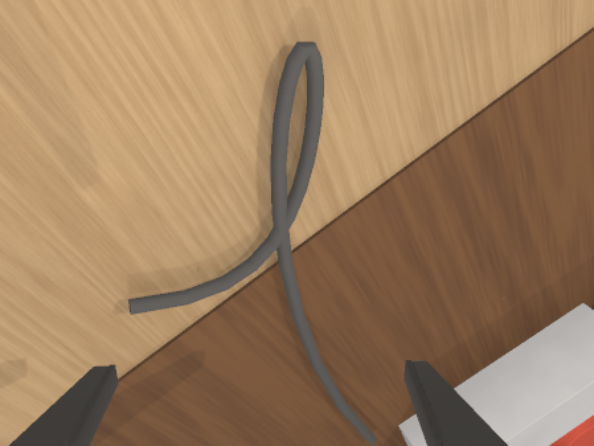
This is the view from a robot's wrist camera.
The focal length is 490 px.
Input: Please verify whether the lens is less than 5 inches from the block at pixel <539, 387>.
[a] No [b] Yes
Output: a
Input: Which of these two is further from the camera: the point at <357, 338>, the point at <138, 146>?
[a] the point at <357, 338> [b] the point at <138, 146>
Output: a
Input: closer one? the point at <488, 240> / the point at <84, 289>
[a] the point at <488, 240> [b] the point at <84, 289>
Output: b
Input: If I'm looking through this camera, how far away is the point at <539, 174>?
[a] 9.2 inches [b] 5.1 inches
Output: a
Input: please estimate depth for the point at <209, 438>
[a] 9.1 inches [b] 5.5 inches
Output: a
Input: Tell me how far into the scene the point at <327, 339> sits, measured from the camera.
[a] 31.9 inches [b] 17.0 inches [c] 9.1 inches
Output: c
Input: How far is it from the block at pixel <539, 387> over to the point at <488, 240>?
[a] 4.5 inches [b] 2.8 inches [c] 11.1 inches [d] 7.0 inches
Output: a
